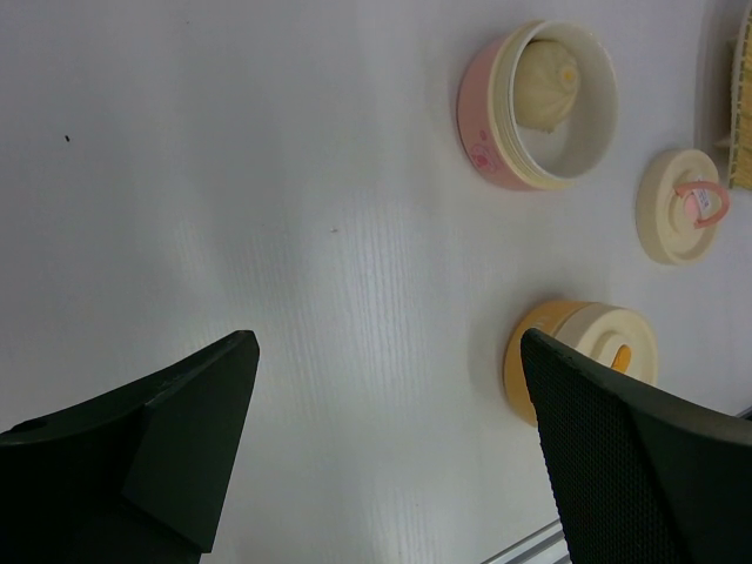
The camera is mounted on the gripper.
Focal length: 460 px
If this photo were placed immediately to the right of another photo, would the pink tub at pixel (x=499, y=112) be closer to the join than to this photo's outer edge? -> no
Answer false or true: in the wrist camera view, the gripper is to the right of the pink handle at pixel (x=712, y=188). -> false
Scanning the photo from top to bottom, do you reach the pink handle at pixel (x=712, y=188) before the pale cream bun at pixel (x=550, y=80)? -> no
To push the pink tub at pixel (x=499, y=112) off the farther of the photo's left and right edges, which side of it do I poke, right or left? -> right
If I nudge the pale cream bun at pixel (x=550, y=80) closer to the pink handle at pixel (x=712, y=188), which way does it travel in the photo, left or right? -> right
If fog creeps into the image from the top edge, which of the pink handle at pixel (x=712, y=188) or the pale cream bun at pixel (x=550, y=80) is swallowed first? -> the pale cream bun
